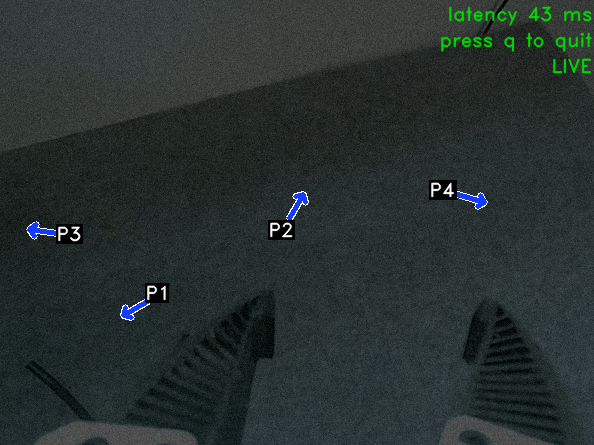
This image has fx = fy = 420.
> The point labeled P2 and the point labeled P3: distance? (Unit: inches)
8.5 inches.
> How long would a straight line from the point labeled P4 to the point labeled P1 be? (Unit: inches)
11.7 inches.
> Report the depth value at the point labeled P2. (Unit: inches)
13.8 inches.
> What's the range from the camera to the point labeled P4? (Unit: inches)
13.8 inches.
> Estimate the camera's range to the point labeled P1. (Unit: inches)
11.9 inches.
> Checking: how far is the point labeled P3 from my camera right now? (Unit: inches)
12.9 inches.
